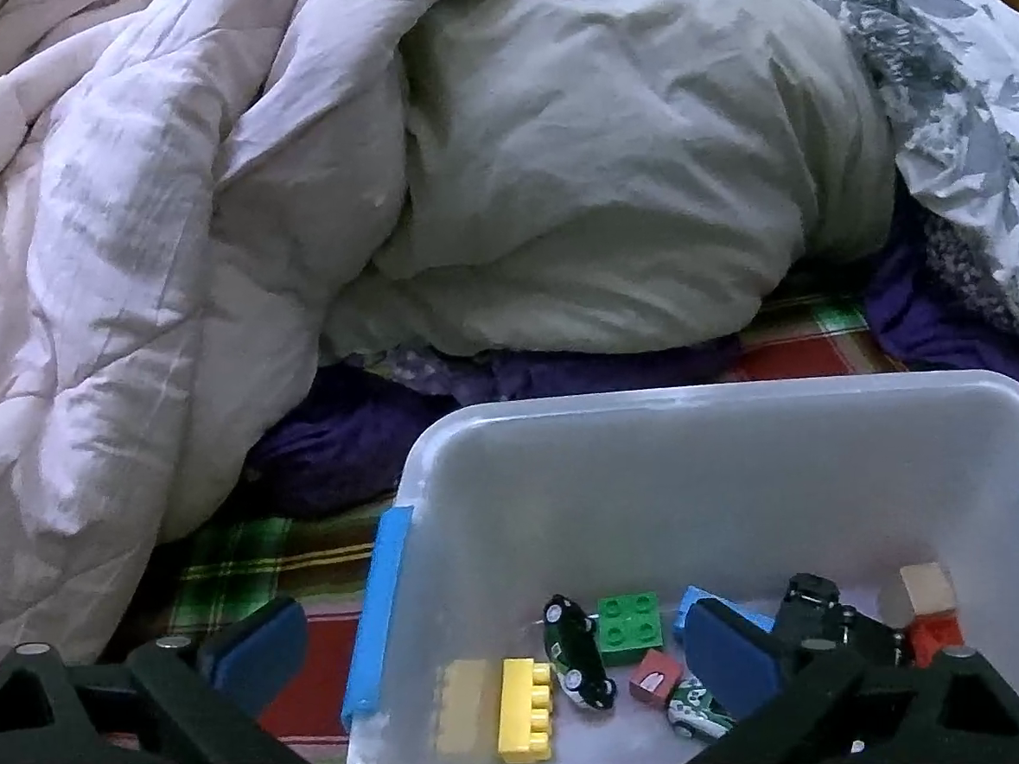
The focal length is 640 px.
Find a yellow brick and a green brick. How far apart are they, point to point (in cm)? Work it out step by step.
Yellow brick: at (526, 706), depth: about 28.9 cm
Green brick: at (627, 620), depth: about 31.1 cm
Gap in the image plane: about 6.3 cm
Depth gap = 31.1 - 28.9 = 2.2 cm
Total distance = sqrt(gap in the image plane^2 + depth gap^2) = sqrt(6.3^2 + 2.2^2) = 6.7 cm
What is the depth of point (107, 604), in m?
0.312
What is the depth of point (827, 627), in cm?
27.3
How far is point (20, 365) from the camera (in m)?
0.258
